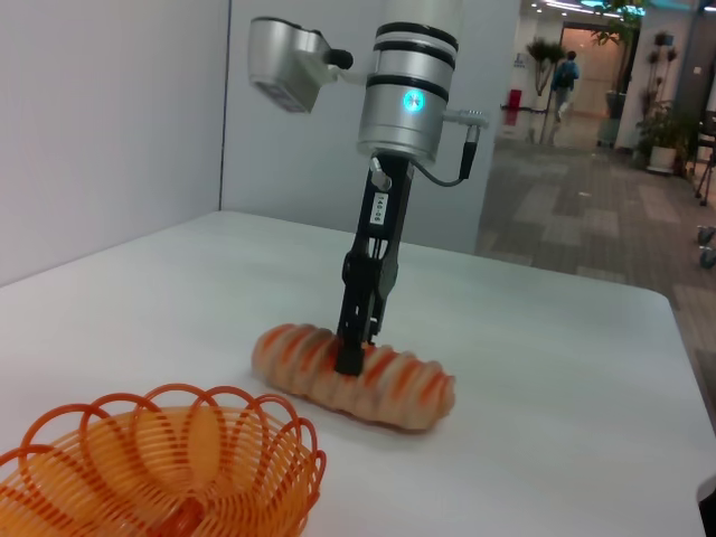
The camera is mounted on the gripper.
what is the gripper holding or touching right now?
a long bread-like item
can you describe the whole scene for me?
a silver and black robot arm reaches down over a white table to a long, ridged, bread-like item with reddish-orange stripes. an orange woven basket with a looped rim sits in the front left corner. behind the table there are pale panels and a hallway with plants and a person in the distance.
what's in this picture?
a robot arm is reaching down to a bread-like item on a white table, with an orange woven basket nearby.
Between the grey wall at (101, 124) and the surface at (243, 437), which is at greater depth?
The grey wall at (101, 124)
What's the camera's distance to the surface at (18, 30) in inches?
21.8 inches
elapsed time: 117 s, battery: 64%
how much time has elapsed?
117 s
